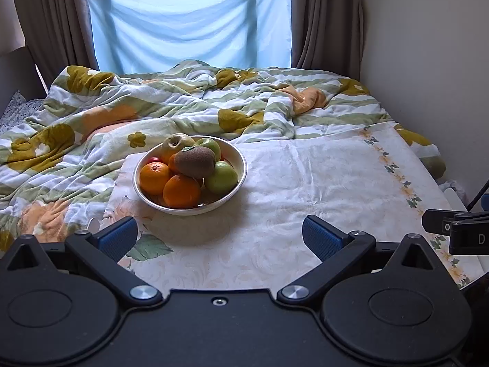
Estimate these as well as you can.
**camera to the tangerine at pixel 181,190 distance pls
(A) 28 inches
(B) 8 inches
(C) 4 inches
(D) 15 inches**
D

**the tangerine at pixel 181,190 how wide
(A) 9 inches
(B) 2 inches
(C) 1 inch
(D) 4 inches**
B

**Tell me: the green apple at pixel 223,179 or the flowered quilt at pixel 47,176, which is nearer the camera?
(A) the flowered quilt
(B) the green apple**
B

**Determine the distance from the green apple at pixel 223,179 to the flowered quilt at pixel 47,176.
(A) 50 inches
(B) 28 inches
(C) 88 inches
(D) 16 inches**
B

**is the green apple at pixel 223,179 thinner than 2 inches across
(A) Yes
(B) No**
A

